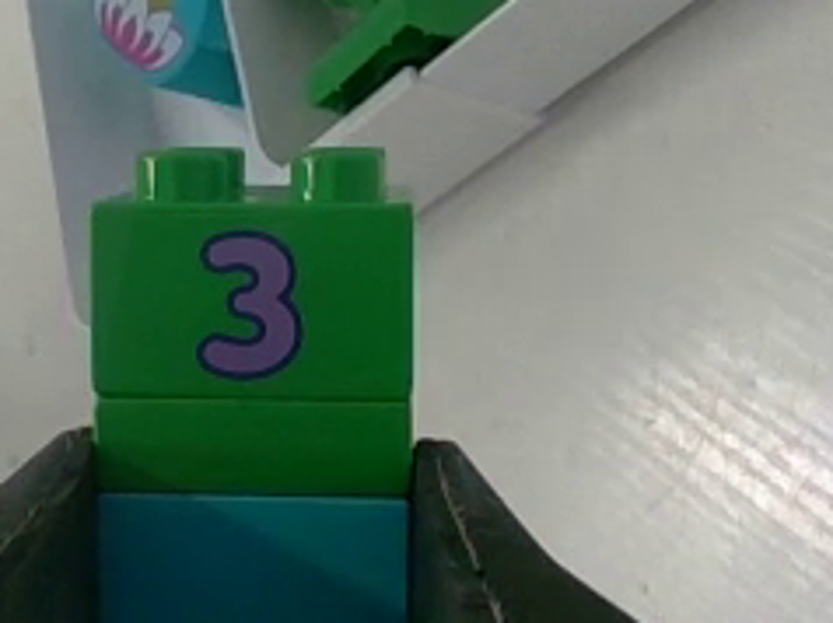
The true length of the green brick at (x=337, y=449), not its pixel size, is 1.2 inches.
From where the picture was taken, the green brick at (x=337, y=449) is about 5.3 inches away.
